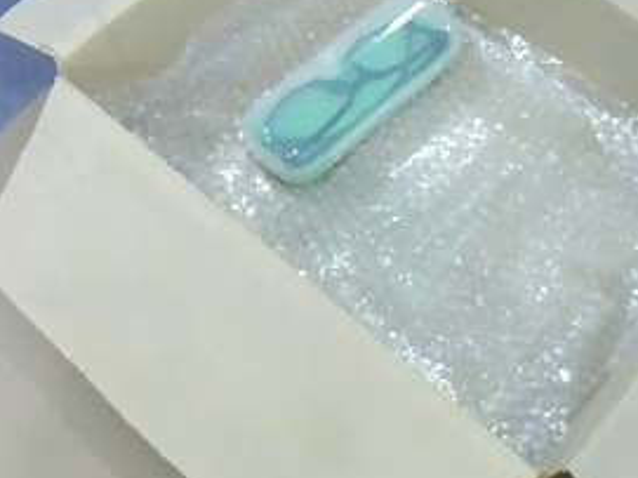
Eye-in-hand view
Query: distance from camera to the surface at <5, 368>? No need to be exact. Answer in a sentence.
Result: The surface at <5, 368> sits about 0.51 meters away.
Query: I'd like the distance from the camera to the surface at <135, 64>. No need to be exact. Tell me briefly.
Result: Roughly 0.54 meters from the viewpoint.
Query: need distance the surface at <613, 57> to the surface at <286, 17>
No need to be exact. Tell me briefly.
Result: 0.23 meters or so.
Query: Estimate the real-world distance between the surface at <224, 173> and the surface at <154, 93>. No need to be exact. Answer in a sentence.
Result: My estimate is 0.08 meters.
